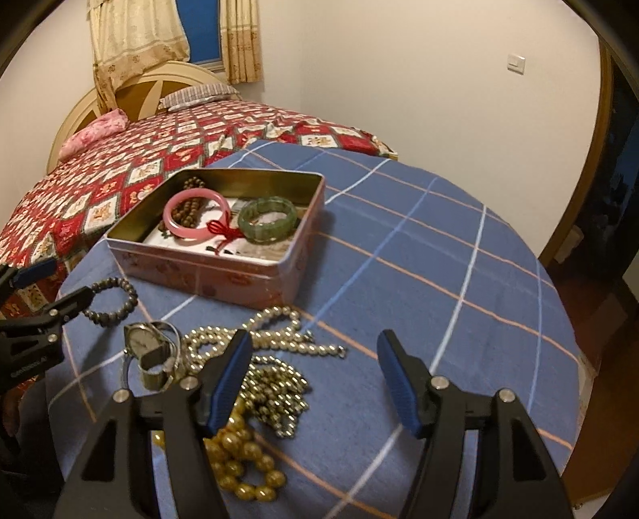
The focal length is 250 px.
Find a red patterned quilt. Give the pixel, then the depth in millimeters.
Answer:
(118, 174), 405 millimeters

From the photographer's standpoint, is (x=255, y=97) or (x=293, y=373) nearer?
(x=293, y=373)

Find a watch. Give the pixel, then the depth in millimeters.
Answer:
(153, 352), 131 millimeters

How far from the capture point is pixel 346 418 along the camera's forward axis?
0.411 feet

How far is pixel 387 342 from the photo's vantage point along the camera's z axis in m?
0.11

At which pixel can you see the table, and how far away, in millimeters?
[441,279], 211 millimeters

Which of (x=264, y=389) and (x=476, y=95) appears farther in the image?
(x=476, y=95)

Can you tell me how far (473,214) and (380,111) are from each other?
1487 mm

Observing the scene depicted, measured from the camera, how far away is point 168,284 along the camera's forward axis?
0.19 metres

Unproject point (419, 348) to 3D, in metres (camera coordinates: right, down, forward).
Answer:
(0.074, 0.064, 0.161)

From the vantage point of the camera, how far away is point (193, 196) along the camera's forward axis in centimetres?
27.0

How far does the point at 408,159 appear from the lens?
4.684ft

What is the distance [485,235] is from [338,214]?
0.630ft

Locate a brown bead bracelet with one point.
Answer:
(112, 301)

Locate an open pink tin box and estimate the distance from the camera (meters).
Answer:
(207, 275), 0.170 meters

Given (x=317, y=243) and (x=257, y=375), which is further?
(x=317, y=243)

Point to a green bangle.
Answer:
(268, 221)

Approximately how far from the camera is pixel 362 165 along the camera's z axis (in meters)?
0.38

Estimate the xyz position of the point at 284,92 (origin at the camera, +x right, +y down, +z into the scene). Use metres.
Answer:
(-0.335, -1.706, 2.075)

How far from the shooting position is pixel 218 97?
4.911 ft

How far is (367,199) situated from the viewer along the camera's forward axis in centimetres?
31.1

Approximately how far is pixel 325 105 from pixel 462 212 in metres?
2.04

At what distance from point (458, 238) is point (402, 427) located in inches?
8.66
